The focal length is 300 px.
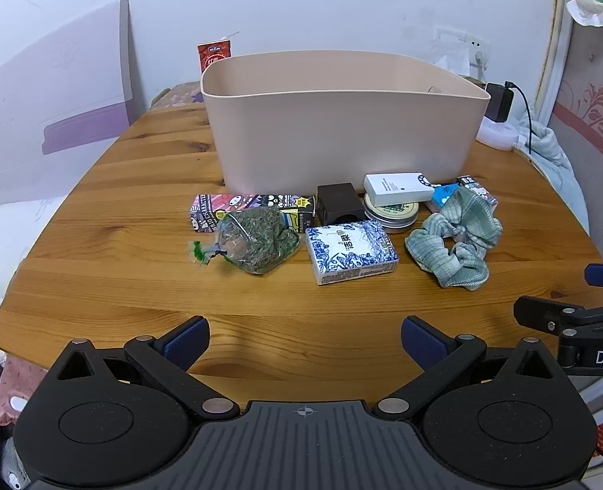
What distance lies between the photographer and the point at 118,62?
1.753ft

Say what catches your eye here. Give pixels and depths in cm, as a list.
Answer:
- wooden table (107, 274): 23.5 cm
- beige bin (339, 117): 22.0 cm
- white box (398, 188): 25.5 cm
- cartoon carton (250, 208): 24.6 cm
- round tin (391, 220): 25.3 cm
- blue-and-white box (350, 251): 22.3 cm

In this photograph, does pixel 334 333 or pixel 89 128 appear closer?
pixel 334 333

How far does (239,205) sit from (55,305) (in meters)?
0.21

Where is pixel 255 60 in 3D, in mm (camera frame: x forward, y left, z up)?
(338, 62, 245)

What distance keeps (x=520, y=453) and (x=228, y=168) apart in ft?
0.88

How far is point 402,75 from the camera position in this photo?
0.38 metres

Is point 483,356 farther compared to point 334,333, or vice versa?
point 334,333

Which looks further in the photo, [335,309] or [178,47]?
[178,47]

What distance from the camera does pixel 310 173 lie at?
0.26 metres

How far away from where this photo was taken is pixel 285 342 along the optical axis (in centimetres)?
19.5

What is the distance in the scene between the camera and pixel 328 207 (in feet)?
0.80

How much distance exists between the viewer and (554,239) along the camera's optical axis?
26.3cm

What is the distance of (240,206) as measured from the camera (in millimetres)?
258

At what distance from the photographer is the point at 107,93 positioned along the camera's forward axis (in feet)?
1.89

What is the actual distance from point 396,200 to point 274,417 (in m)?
0.23

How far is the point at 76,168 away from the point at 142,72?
1.149ft

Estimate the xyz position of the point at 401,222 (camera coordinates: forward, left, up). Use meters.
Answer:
(0.254, -0.088, 0.020)
